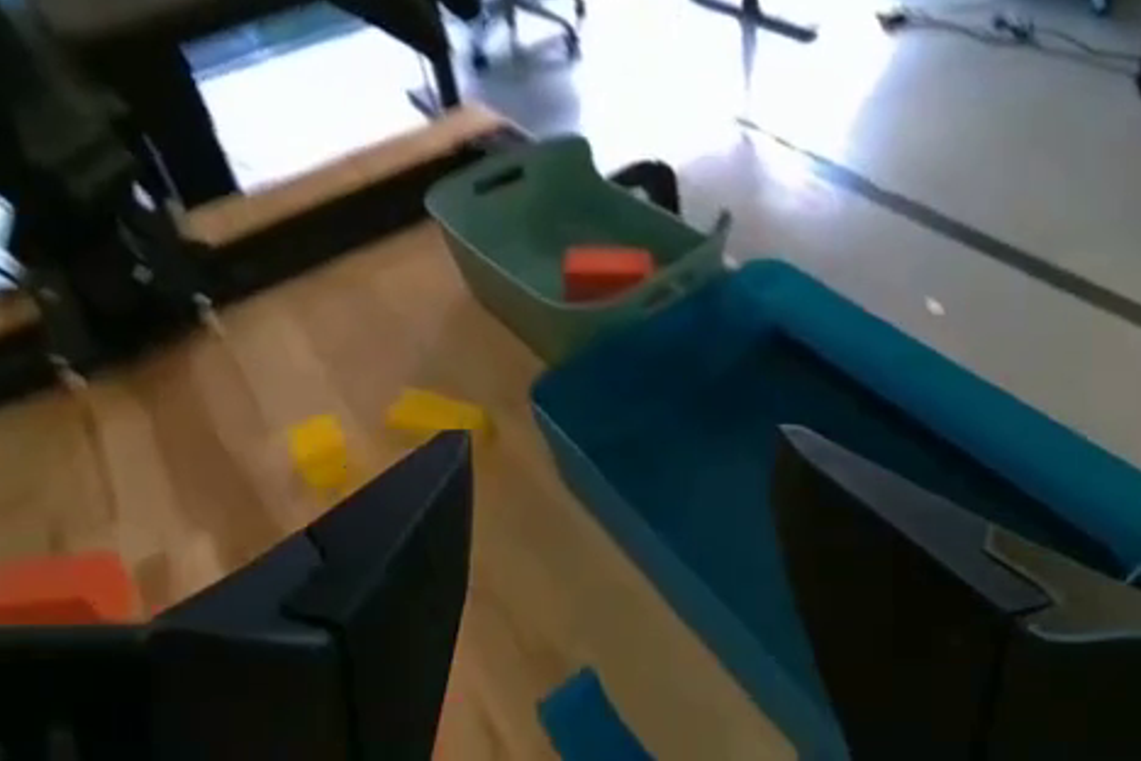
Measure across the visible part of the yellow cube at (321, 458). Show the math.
Actual size ≈ 4.2 cm
Endpoints: (309, 421), (331, 486)
Size in pixels = √((331 - 309)² + (486 - 421)²) = 69 px
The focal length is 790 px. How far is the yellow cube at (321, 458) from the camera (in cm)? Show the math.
Depth = focal length × actual size / size in pixels = 790 × 4.2 / 69 = 48.1 cm
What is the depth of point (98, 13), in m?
0.88
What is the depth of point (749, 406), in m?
0.49
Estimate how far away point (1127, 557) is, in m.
0.35
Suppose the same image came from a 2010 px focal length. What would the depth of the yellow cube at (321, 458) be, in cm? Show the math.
Depth = focal length × actual size / size in pixels = 2010 × 4.2 / 69 = 122.3 cm
